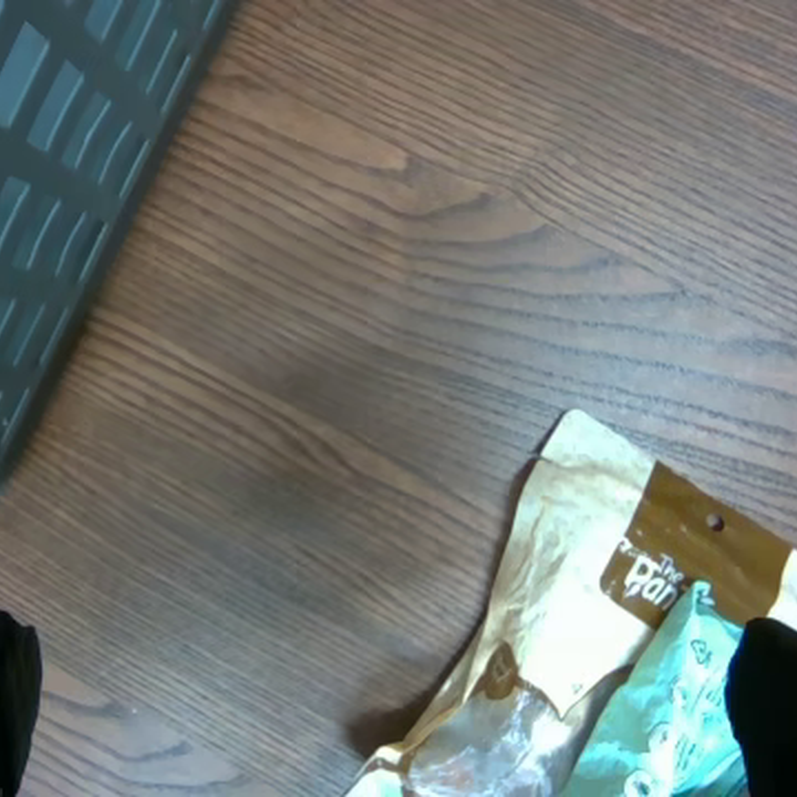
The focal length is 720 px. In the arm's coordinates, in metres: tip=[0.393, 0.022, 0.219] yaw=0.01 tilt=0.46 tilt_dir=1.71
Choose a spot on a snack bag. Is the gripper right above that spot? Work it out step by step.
Snack bag: pixel (620, 534)
Going straight down, the gripper lands at: (402, 477)
Gap right in the picture ≈ 0.095 m
Gap up in the picture ≈ -0.023 m
Picture right, in the arm's axes = (cos(yaw), sin(yaw)) = (cos(0.01), sin(0.01)) = (1.000, 0.010)
Picture up, in the arm's axes = (-sin(yaw), cos(yaw)) = (-0.010, 1.000)
Move = gap right × picture right + gap up × picture up = 0.095 × (1.000, 0.010) + (-0.023) × (-0.010, 1.000) = (0.095, -0.022) m
New position = tip + move = (0.393, 0.022) + (0.095, -0.022) = (0.488, 0.000) m
Length of the move = √(0.095² + (-0.022)²) = 0.098 m
Lined up (within 0.02 m)? 0.098 ≥ 0.02, so no
